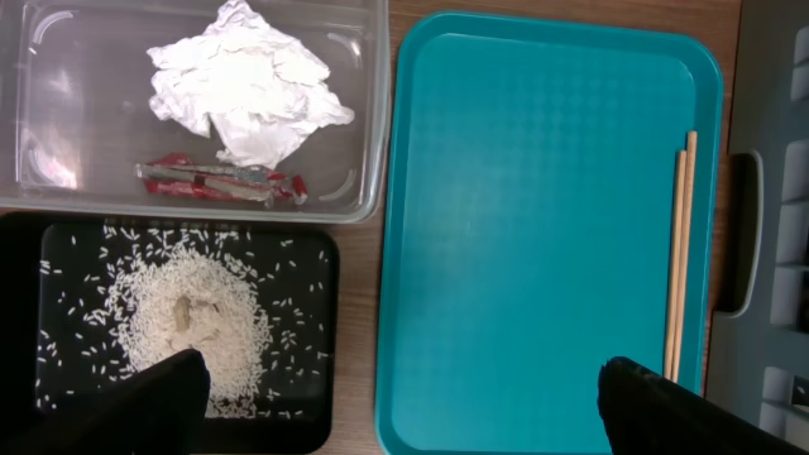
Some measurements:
Relative to the end effector, the large teal tray at pixel (549, 108) falls on the right.
With respect to the fingers, the black tray at pixel (41, 233) is located on the left.
Measured from the camera, the large teal tray at pixel (549, 108) is 38cm away.
Along the tool axis, the black tray at pixel (41, 233) sits beyond the tool tip by 24cm.
